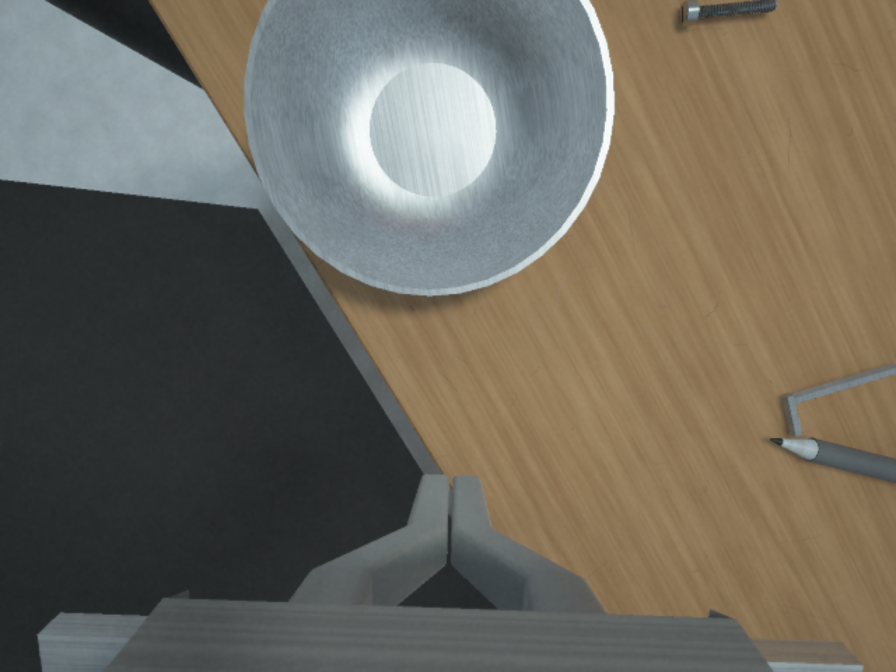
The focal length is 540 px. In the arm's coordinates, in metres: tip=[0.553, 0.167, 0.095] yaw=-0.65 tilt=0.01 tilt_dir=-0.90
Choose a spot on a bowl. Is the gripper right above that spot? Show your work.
Bowl: pixel (429, 132)
Spot straight below the gripper: (452, 364)
Offset right in the picture ≈ -0.015 m
Offset up in the picture ≈ 0.128 m
Picture right, in the arm's axes = (cos(yaw), sin(yaw)) = (cos(-0.65), sin(-0.65)) = (0.796, -0.605)
Picture up, in the arm's axes = (-sin(yaw), cos(yaw)) = (0.605, 0.796)
Move = offset right × picture right + offset up × picture up = -0.015 × (0.796, -0.605) + 0.128 × (0.605, 0.796) = (0.065, 0.111) m
New position = tip + move = (0.553, 0.167) + (0.065, 0.111) = (0.618, 0.278) m
Length of the move = √(0.065² + 0.111²) = 0.129 m
Lined up (within 0.02 m)? 0.129 ≥ 0.02, so no
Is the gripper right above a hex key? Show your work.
Hex key: pixel (828, 389)
Spot straight below the gripper: (452, 364)
Offset right in the picture ≈ 0.216 m
Offset up in the picture ≈ -0.009 m
Picture right, in the arm's axes = (cos(yaw), sin(yaw)) = (cos(-0.65), sin(-0.65)) = (0.796, -0.605)
Picture up, in the arm's axes = (-sin(yaw), cos(yaw)) = (0.605, 0.796)
Move = offset right × picture right + offset up × picture up = 0.216 × (0.796, -0.605) + (-0.009) × (0.605, 0.796) = (0.166, -0.138) m
New position = tip + move = (0.553, 0.167) + (0.166, -0.138) = (0.719, 0.029) m
Length of the move = √(0.166² + (-0.138)²) = 0.216 m
Lined up (within 0.02 m)? 0.216 ≥ 0.02, so no
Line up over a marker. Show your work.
Marker: pixel (842, 457)
Spot straight below the gripper: (452, 364)
Offset right in the picture ≈ 0.225 m
Offset up in the picture ≈ -0.046 m
Picture right, in the arm's axes = (cos(yaw), sin(yaw)) = (cos(-0.65), sin(-0.65)) = (0.796, -0.605)
Picture up, in the arm's axes = (-sin(yaw), cos(yaw)) = (0.605, 0.796)
Move = offset right × picture right + offset up × picture up = 0.225 × (0.796, -0.605) + (-0.046) × (0.605, 0.796) = (0.151, -0.173) m
New position = tip + move = (0.553, 0.167) + (0.151, -0.173) = (0.704, -0.006) m
Length of the move = √(0.151² + (-0.173)²) = 0.230 m
Already lined up (within 0.02 m)? 0.230 ≥ 0.02, so no
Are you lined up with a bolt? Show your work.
Bolt: pixel (721, 10)
Spot straight below the gripper: (452, 364)
Offset right in the picture ≈ 0.131 m
Offset up in the picture ≈ 0.188 m
Picture right, in the arm's axes = (cos(yaw), sin(yaw)) = (cos(-0.65), sin(-0.65)) = (0.796, -0.605)
Picture up, in the arm's axes = (-sin(yaw), cos(yaw)) = (0.605, 0.796)
Move = offset right × picture right + offset up × picture up = 0.131 × (0.796, -0.605) + 0.188 × (0.605, 0.796) = (0.218, 0.070) m
New position = tip + move = (0.553, 0.167) + (0.218, 0.070) = (0.771, 0.237) m
Length of the move = √(0.218² + 0.070²) = 0.229 m
Lined up (within 0.02 m)? 0.229 ≥ 0.02, so no
